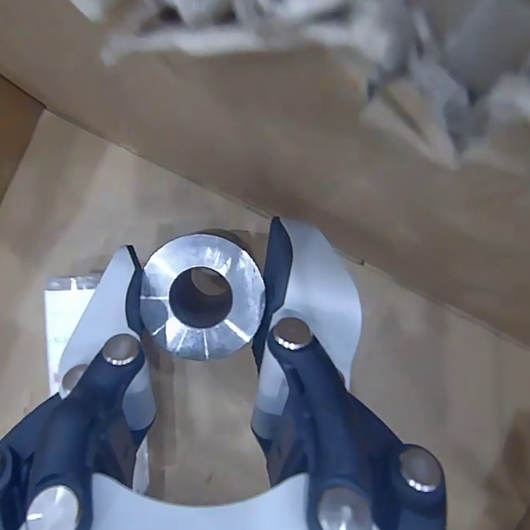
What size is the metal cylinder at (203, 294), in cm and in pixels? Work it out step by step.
True size: about 3.7 cm
Edge pixels: (203, 233), (203, 360)
Apparent size = 360 - 233 = 127 px
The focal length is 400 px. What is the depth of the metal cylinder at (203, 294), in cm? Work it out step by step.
Distance = focal length * true size / apparent size = 400 * 3.7 / 127 = 11.7 cm
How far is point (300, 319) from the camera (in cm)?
9.6
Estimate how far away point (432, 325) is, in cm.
17.7
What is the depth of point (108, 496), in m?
0.069
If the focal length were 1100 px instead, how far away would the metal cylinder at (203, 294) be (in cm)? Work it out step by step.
Distance = focal length * true size / apparent size = 1100 * 3.7 / 127 = 32.0 cm
